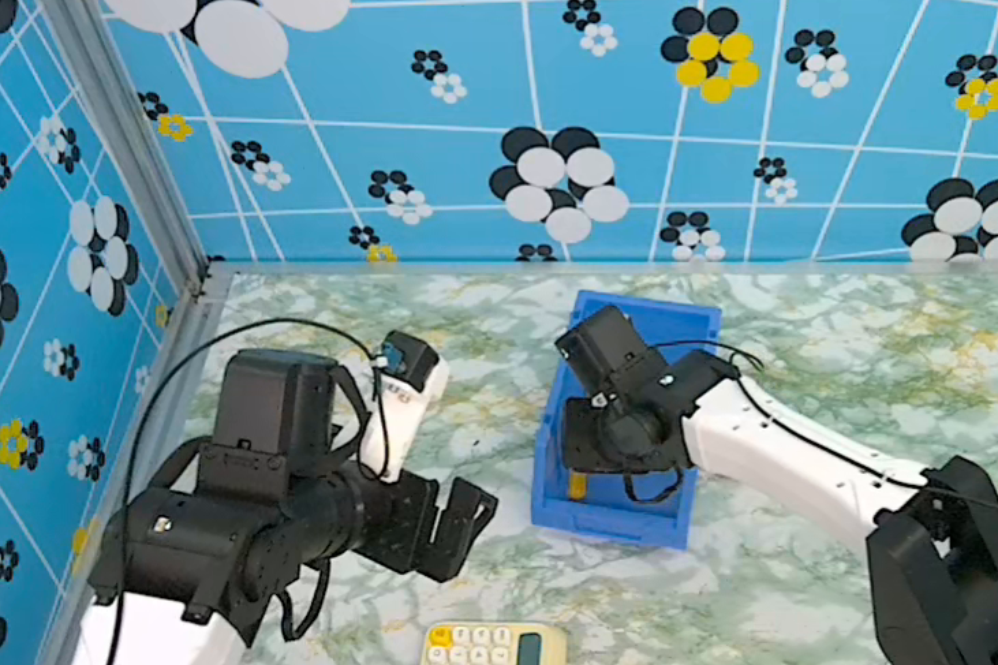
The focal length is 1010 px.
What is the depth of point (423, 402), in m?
0.663
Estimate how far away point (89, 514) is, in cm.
105.4
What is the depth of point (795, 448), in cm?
67.3
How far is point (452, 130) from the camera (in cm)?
110.5
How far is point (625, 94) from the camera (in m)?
1.084
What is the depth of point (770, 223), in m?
1.224
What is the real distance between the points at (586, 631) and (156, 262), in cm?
69.7
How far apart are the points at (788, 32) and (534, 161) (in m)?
0.317
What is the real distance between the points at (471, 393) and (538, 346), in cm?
9.9
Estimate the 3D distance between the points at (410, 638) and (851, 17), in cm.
74.4
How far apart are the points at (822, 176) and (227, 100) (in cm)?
66.9
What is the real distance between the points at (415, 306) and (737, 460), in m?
0.594
